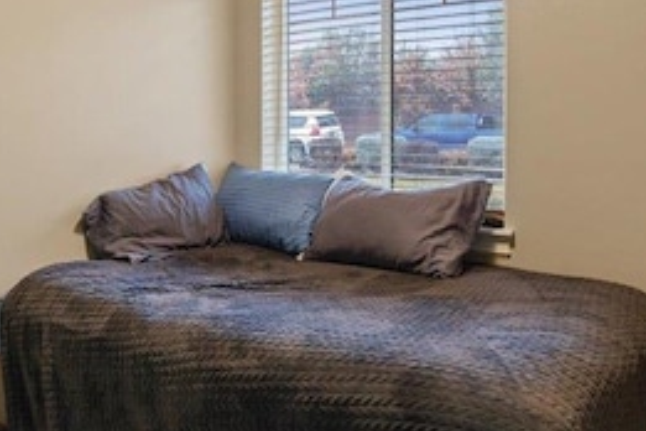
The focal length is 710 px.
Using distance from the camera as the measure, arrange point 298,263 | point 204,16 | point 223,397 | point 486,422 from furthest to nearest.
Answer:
point 204,16, point 298,263, point 223,397, point 486,422

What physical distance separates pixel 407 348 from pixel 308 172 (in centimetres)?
176

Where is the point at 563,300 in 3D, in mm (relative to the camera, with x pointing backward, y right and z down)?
(-2240, 729, 250)

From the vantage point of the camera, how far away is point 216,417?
1.75 meters

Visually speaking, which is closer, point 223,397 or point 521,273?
point 223,397

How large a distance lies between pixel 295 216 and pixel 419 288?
757 millimetres

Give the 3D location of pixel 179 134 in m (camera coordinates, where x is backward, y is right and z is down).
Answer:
(-3.20, -0.67, -0.38)

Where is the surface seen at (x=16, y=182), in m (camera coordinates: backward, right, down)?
(-2.53, -1.13, -0.13)

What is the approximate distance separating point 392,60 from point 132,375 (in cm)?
183

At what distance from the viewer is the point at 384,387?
156 centimetres

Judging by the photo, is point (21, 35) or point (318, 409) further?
point (21, 35)

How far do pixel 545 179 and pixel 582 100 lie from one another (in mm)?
323

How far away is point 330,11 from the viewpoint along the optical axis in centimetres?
326

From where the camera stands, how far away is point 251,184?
10.4 ft

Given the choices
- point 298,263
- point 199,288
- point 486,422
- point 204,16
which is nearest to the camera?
point 486,422

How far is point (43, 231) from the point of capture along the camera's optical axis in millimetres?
2647

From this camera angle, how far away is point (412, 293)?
2341 mm

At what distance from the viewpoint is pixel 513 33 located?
271cm

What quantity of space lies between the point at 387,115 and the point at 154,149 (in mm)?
1049

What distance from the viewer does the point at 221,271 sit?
2.60 m

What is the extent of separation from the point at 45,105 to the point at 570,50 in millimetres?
1974

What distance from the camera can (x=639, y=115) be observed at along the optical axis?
2497 millimetres

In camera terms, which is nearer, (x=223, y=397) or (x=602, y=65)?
(x=223, y=397)
